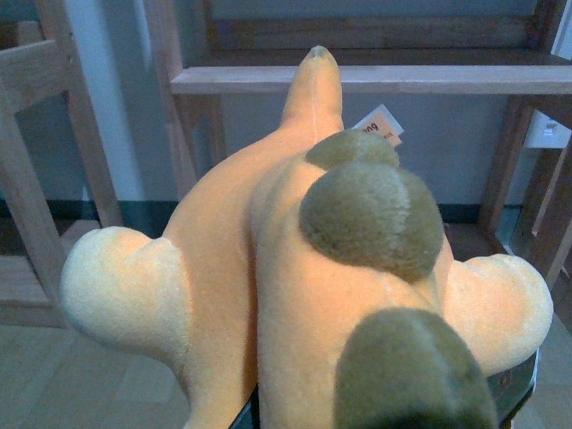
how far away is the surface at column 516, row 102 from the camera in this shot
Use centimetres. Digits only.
83.7
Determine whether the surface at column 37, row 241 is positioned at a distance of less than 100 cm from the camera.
Yes
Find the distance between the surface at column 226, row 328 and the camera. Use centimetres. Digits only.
11.4
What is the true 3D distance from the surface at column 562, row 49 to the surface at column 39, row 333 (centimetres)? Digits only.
113.5
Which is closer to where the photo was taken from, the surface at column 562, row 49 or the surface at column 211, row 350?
surface at column 211, row 350
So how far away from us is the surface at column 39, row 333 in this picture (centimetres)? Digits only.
80.1
